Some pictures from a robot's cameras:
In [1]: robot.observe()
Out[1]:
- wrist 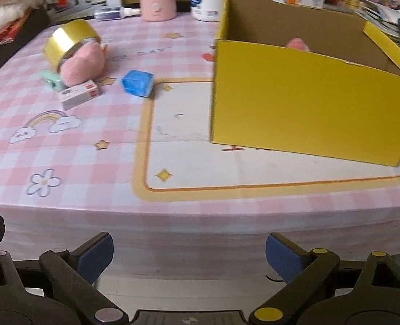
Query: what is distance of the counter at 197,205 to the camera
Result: Seen from the camera, the counter at 197,205 lies at a depth of 244 millimetres.
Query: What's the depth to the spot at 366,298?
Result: In camera coordinates, the spot at 366,298 has a depth of 54 millimetres.
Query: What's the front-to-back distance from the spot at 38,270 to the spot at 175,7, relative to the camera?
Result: Depth-wise, the spot at 175,7 exceeds the spot at 38,270 by 521 millimetres.
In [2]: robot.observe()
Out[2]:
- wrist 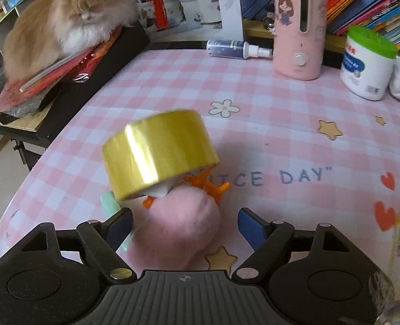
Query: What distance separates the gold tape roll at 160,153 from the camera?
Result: The estimated depth of the gold tape roll at 160,153 from the camera is 122 millimetres.
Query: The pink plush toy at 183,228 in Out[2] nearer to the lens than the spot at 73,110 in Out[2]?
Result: yep
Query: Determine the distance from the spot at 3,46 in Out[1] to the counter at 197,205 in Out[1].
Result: The estimated distance from the counter at 197,205 in Out[1] to the spot at 3,46 in Out[1] is 609 millimetres.
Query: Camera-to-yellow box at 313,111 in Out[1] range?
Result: Relative to the camera, the yellow box at 313,111 in Out[1] sits at a depth of 246 millimetres.
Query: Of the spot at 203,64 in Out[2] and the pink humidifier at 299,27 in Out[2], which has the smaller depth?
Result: Between the spot at 203,64 in Out[2] and the pink humidifier at 299,27 in Out[2], the one that comes first in depth is the pink humidifier at 299,27 in Out[2].
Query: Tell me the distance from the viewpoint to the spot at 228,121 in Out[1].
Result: The spot at 228,121 in Out[1] is at a depth of 273 millimetres.
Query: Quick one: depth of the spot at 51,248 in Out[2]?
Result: The range from the camera to the spot at 51,248 in Out[2] is 58 millimetres.
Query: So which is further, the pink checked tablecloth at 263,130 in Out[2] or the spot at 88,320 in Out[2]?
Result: Comparing the pink checked tablecloth at 263,130 in Out[2] with the spot at 88,320 in Out[2], the object at greater depth is the pink checked tablecloth at 263,130 in Out[2].
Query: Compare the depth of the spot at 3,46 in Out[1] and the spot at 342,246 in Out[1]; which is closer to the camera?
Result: Of the two, the spot at 3,46 in Out[1] and the spot at 342,246 in Out[1], the one nearest the camera is the spot at 342,246 in Out[1].
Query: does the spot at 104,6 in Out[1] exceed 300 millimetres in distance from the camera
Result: yep
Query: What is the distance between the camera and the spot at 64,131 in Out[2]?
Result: The distance between the lens and the spot at 64,131 in Out[2] is 305 millimetres.
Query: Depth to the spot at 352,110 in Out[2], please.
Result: Seen from the camera, the spot at 352,110 in Out[2] lies at a depth of 253 millimetres.
